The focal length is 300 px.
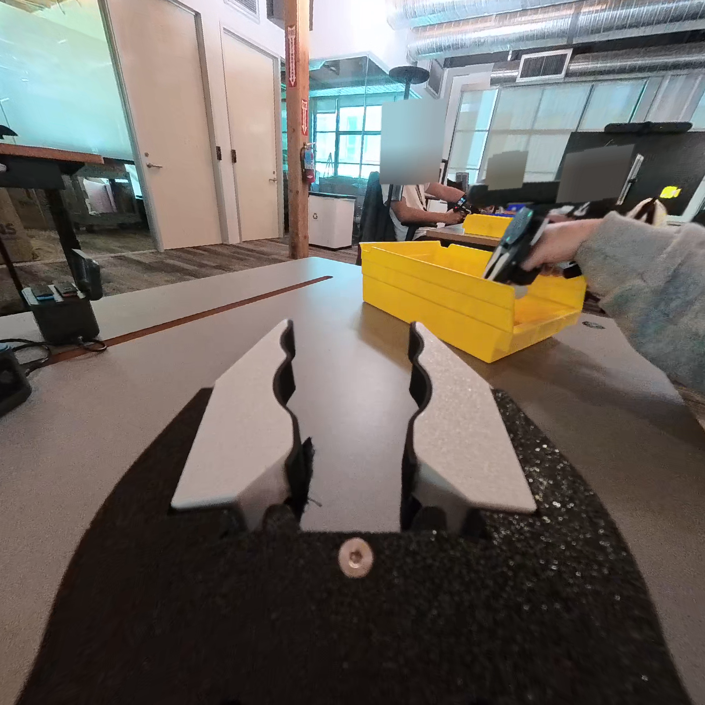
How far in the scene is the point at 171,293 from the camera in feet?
1.656

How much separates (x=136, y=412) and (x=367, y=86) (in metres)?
5.665

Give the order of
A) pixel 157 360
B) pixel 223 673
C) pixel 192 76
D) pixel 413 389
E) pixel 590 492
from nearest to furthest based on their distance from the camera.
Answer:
1. pixel 223 673
2. pixel 590 492
3. pixel 413 389
4. pixel 157 360
5. pixel 192 76

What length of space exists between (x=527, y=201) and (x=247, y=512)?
45.4cm

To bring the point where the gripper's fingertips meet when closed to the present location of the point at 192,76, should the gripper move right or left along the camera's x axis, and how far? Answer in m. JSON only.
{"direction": "left", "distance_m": 1.825}

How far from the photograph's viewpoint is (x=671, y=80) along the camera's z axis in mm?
4373

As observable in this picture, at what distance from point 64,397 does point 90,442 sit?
7.4 cm

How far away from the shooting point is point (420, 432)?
0.077m

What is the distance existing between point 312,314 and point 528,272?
1.047 feet

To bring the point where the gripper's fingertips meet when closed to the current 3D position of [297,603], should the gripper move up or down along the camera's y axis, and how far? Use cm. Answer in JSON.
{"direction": "down", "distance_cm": 5.3}

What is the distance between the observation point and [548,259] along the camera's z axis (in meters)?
0.389

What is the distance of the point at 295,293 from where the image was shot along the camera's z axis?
562mm

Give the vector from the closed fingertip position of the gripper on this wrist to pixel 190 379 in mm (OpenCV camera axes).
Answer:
(-163, 42, 145)

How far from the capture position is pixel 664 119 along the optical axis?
14.824 feet

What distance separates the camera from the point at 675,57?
3.880m

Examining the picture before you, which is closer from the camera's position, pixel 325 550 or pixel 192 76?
pixel 325 550

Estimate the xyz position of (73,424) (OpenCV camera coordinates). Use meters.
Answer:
(-0.218, 0.057, 0.232)

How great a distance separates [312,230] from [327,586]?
5062 millimetres

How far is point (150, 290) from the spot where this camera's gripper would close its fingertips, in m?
0.509

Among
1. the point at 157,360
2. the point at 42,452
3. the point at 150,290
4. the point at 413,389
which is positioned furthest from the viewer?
the point at 150,290

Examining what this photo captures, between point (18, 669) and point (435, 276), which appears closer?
point (18, 669)

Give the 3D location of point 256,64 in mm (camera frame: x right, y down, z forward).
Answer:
(-1284, -3841, 3939)

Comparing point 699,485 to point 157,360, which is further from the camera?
point 157,360

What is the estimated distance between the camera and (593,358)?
1.379 ft

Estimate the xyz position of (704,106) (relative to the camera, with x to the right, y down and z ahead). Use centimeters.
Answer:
(513.7, -359.0, 431.3)

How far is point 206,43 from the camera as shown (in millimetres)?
3341

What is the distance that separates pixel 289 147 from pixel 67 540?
397.6cm
